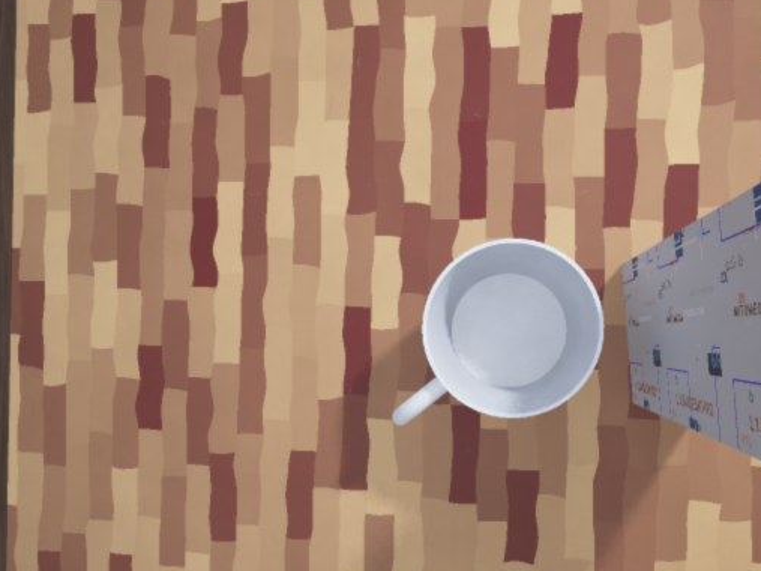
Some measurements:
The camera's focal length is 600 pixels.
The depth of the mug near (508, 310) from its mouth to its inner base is 7 centimeters.
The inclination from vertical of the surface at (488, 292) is 90°.
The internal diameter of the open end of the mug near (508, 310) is 9 centimeters.
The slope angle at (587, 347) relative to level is 83°.
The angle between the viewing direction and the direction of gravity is 12°.
